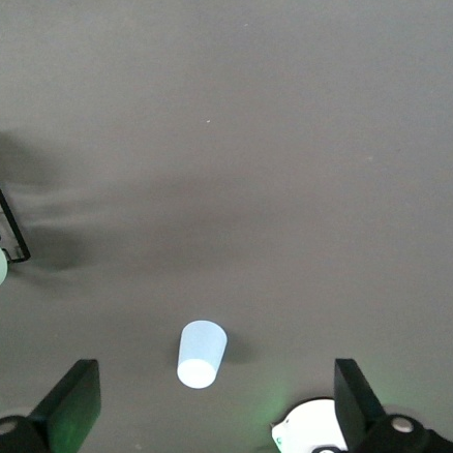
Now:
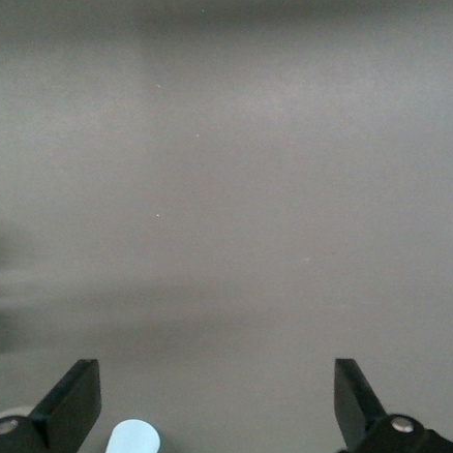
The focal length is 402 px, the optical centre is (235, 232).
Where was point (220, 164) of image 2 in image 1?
[273, 57]
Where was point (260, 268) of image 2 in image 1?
[319, 169]
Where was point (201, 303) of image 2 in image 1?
[259, 209]
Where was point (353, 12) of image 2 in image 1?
out of view
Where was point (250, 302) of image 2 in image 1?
[310, 205]
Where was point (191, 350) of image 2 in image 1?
[252, 255]
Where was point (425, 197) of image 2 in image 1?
out of view
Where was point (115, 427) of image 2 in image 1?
[184, 328]
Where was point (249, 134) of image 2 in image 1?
[305, 17]
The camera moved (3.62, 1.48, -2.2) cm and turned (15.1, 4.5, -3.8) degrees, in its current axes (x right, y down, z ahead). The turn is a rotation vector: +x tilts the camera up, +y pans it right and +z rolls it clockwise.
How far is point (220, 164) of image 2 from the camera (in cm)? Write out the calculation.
Match in image 1: (273, 57)
Lens distortion: small
Corrected for the turn = (273, 57) rotated by (-15.1, -4.5, 3.8) degrees = (247, 175)
Parallax in x = 247 - 220 = 27 px
Pixels from centre = 247 - 235 = 12 px
Depth = (focal length × move right - pixels from centre × move ahead) / parallax = (402 × 3.62 - 12 × (-2.2)) / 27 = (1455.24 - (-26.4)) / 27 = 1481.64 / 27 = 54.9 cm
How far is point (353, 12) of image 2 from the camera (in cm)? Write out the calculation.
Match in image 1: out of view, so can't triangulate
Depth ≈ 50.8 cm
